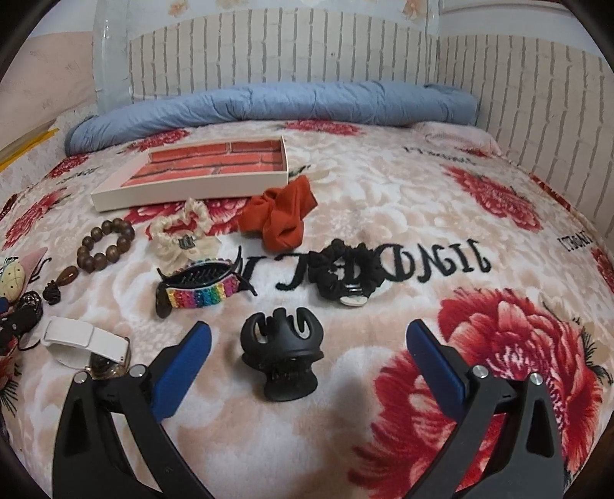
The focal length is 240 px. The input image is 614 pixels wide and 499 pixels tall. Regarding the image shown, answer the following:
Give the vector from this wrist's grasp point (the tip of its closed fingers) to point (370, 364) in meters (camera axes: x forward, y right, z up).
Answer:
(0.006, 0.039, -0.035)

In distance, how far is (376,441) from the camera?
9.3cm

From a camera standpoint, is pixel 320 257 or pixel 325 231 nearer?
pixel 320 257

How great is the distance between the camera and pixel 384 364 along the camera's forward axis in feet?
0.439

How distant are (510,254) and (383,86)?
0.888 meters

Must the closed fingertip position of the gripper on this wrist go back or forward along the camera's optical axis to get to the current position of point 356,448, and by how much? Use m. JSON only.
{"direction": "back", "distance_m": 0.038}

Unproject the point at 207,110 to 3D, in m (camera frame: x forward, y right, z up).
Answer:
(0.724, -0.380, 0.538)

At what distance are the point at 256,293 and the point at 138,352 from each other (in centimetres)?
10.4

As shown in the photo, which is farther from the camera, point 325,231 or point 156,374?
point 325,231

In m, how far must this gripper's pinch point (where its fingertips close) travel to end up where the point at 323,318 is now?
0.041

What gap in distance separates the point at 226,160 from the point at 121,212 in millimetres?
228

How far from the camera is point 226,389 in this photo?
11.7 cm

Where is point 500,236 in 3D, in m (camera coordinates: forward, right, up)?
(0.267, 0.288, 0.023)

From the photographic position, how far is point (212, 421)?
3.90 inches

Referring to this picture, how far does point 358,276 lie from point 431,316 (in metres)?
0.074

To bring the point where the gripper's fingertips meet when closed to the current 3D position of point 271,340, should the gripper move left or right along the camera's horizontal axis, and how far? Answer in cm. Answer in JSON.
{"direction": "left", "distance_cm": 2.0}

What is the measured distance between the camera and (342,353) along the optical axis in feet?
0.470

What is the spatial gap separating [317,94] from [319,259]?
33.03 inches

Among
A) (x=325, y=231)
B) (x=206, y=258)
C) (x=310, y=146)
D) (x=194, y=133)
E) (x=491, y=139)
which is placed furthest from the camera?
(x=491, y=139)

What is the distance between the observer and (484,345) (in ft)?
0.446

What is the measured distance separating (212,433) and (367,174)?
400mm

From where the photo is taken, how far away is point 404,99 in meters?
0.741

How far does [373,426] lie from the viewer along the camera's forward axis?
0.332 ft

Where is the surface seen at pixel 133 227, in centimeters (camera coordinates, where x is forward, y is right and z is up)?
(25.2, -23.3, 3.3)

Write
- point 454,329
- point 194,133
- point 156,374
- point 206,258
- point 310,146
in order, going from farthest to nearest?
1. point 194,133
2. point 310,146
3. point 206,258
4. point 454,329
5. point 156,374

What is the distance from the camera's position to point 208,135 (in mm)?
616

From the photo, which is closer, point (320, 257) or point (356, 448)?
point (356, 448)
